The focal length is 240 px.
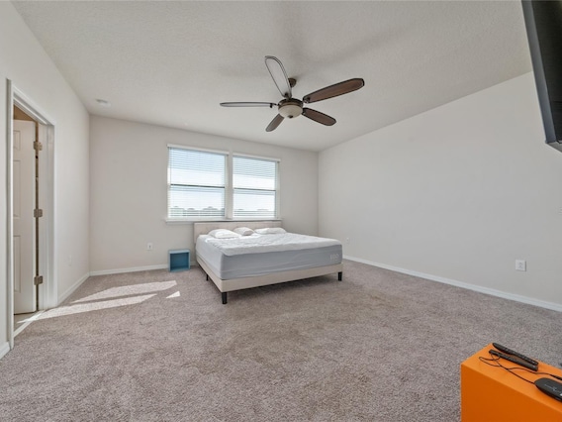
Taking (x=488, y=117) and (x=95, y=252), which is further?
(x=95, y=252)

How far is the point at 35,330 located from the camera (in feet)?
6.68

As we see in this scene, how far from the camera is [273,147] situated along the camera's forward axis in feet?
17.8

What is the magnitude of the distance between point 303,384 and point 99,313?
2.18 metres

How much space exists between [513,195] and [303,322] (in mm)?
2878

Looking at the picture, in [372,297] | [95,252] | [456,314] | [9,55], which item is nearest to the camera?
[9,55]

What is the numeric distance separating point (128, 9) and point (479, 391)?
3206 mm

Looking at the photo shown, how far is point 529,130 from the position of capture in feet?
8.94

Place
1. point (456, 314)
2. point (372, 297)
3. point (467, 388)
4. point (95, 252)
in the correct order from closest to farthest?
point (467, 388), point (456, 314), point (372, 297), point (95, 252)

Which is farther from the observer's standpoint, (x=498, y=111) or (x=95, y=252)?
(x=95, y=252)

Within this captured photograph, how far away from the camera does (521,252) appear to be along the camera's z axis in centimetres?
282

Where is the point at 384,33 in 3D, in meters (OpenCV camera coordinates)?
(0.90, -1.56, 2.12)

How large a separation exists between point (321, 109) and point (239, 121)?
1.36 meters

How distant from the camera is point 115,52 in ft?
7.64

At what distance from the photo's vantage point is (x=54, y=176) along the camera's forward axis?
100 inches

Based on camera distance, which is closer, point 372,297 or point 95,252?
point 372,297

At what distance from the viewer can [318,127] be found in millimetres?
4286

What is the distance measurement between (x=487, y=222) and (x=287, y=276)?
2.63m

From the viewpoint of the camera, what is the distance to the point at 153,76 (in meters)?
2.74

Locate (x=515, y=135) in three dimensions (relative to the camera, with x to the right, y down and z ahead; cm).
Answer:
(271, -88, 284)

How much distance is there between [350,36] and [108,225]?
4279 millimetres

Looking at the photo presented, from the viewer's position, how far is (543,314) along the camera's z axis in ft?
8.00

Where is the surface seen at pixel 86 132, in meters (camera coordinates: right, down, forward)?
(-2.99, -1.21, 3.63)
